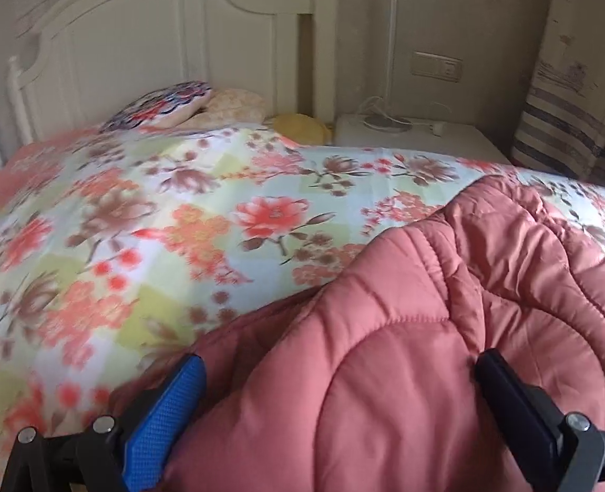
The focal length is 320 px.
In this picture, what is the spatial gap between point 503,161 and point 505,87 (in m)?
0.375

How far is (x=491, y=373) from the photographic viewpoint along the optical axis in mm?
91

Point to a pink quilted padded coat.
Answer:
[447, 340]

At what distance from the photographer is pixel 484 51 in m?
0.850

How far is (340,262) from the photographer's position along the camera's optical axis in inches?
11.03

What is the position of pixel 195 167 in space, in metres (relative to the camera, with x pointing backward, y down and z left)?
(-0.366, -0.094, 0.129)

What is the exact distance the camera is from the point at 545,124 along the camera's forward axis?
697mm

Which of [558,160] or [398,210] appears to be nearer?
[398,210]

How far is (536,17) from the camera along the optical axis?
2.309 feet

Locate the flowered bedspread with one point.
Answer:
(131, 245)

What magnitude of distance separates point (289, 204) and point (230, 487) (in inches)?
11.80

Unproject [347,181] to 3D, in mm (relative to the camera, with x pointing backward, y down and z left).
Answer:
(-387, -78, -53)

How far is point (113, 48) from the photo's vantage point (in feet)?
3.011

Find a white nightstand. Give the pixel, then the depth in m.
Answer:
(415, 134), 0.909 m

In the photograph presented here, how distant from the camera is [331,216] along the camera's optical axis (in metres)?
0.334

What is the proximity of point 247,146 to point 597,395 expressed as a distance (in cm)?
44.4

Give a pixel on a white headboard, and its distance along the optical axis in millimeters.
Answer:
[173,24], 872 millimeters

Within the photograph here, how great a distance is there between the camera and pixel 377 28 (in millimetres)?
870

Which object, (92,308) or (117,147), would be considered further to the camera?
(117,147)

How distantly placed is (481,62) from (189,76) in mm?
1023

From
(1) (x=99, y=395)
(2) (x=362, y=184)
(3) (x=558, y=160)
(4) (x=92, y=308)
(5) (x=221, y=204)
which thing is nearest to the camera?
(1) (x=99, y=395)
